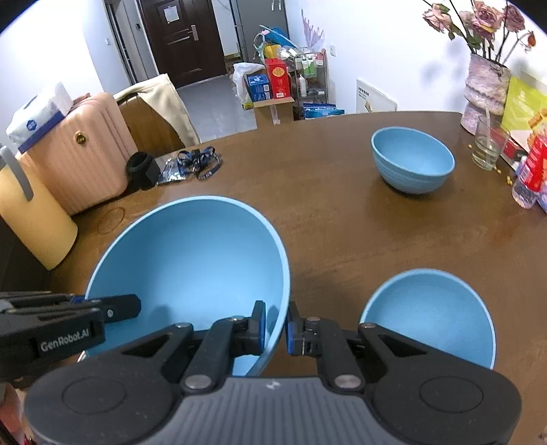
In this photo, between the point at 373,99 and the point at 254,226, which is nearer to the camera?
the point at 254,226

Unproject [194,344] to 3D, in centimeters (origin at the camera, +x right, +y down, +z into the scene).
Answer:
(-2.9, 3.5, 8.3)

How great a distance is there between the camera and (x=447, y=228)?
1.133 ft

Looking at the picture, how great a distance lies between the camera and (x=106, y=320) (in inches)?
5.07

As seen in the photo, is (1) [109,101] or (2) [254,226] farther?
(1) [109,101]

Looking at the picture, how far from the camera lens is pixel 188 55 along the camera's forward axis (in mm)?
3426

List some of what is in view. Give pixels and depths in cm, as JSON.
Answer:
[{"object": "small bowl", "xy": [431, 318], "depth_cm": 24.1}]

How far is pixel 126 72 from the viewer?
91.60 inches

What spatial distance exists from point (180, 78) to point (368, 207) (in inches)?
193.42

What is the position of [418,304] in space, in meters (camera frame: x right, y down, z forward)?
(0.158, 0.064, 0.244)

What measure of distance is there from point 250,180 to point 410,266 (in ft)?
1.055

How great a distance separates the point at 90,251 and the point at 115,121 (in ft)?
0.967

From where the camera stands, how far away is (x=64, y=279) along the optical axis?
0.390 m

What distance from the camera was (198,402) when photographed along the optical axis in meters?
0.047

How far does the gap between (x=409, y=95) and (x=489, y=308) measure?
3.443 feet

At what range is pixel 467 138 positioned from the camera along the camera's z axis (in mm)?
509

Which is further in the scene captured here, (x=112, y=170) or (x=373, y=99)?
(x=373, y=99)

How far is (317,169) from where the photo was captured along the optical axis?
46.8cm
